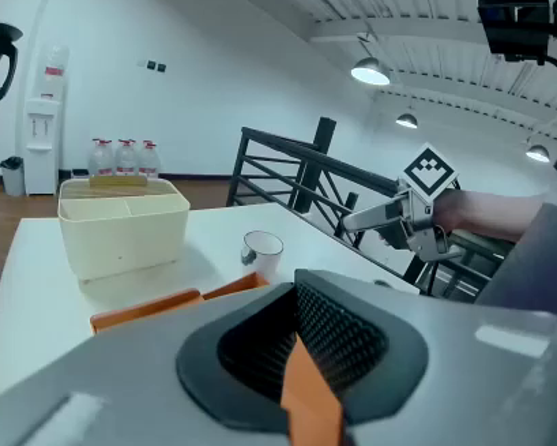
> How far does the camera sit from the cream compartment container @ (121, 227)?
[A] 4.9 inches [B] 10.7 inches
B
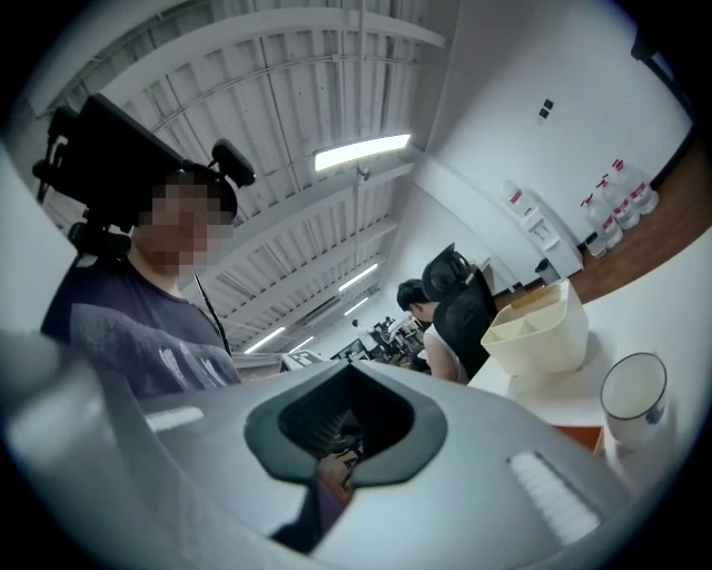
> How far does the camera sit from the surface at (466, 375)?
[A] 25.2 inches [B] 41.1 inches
A
